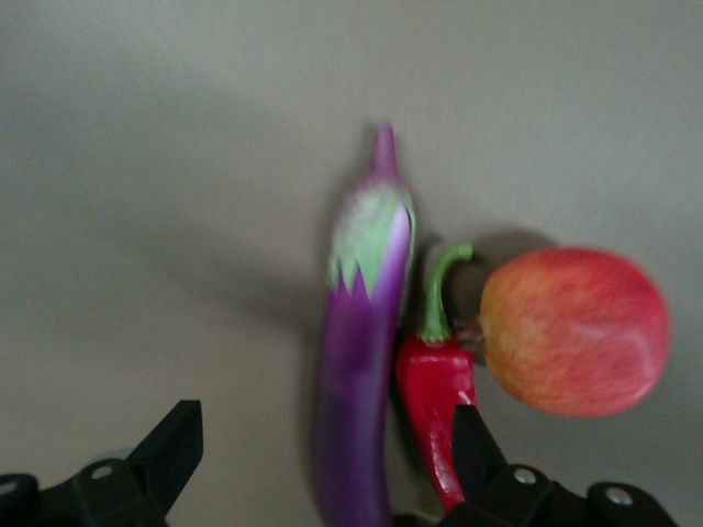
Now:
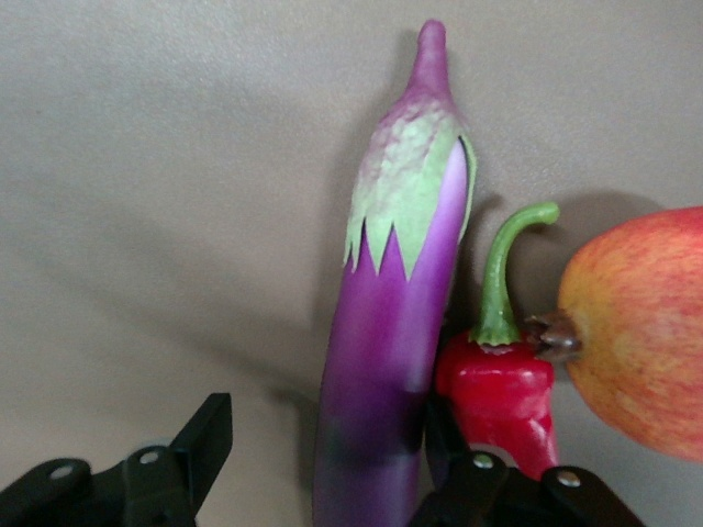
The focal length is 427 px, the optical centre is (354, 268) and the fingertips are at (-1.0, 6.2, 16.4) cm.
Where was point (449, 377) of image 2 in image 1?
[404, 364]
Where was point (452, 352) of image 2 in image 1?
[405, 347]
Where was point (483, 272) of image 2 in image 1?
[427, 290]
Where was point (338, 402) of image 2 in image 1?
[324, 380]
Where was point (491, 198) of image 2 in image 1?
[433, 237]
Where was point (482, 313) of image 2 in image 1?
[425, 319]
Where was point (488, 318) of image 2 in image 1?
[429, 323]
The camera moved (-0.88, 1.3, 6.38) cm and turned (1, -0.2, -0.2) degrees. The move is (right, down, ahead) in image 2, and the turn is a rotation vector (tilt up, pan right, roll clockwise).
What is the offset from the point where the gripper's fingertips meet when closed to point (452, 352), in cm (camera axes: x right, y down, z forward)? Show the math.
In image 1: (405, 347)
Lens distortion: small
With the camera's turn undone = (405, 347) rotated by (-1, 0.2, 0.2) degrees = (406, 355)
Shift in x = 406 - 452 = -46 px
Pixels from centre = 406 - 354 = 52 px
Depth = (focal length * move right - pixels from centre * move ahead) / shift = (427 * (-0.88) - 52 * 6.38) / (-46) = (-375.76 - 331.76) / (-46) = -707.52 / (-46) = 15.4 cm
Right of the camera = (x - centre x) * depth / focal length = (452 - 354) * 15.4 / 427 = 3.5 cm
Down from the camera = (y - centre y) * depth / focal length = (352 - 268) * 15.4 / 427 = 3.0 cm
Offset = (right, down, depth) - fingertips = (3.5, 3.0, 15.4) - (-1.0, 6.2, 16.4) = (4.5, -3.2, -1.0) cm
Would the fingertips close on that exact spot? no
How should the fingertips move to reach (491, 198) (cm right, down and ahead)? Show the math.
In image 1: (433, 237)
Lens distortion: small
With the camera's turn undone = (433, 237) rotated by (-1, 0.2, 0.2) degrees = (435, 245)
Shift in x = 435 - 491 = -56 px
Pixels from centre = 435 - 354 = 81 px
Depth = (focal length * move right - pixels from centre * move ahead) / shift = (427 * (-0.88) - 81 * 6.38) / (-56) = (-375.76 - 516.78) / (-56) = -892.54 / (-56) = 15.9 cm
Right of the camera = (x - centre x) * depth / focal length = (491 - 354) * 15.9 / 427 = 5.1 cm
Down from the camera = (y - centre y) * depth / focal length = (198 - 268) * 15.9 / 427 = -2.6 cm
Offset = (right, down, depth) - fingertips = (5.1, -2.6, 15.9) - (-1.0, 6.2, 16.4) = (6.1, -8.8, -0.5) cm
Would the fingertips close on that exact spot? no
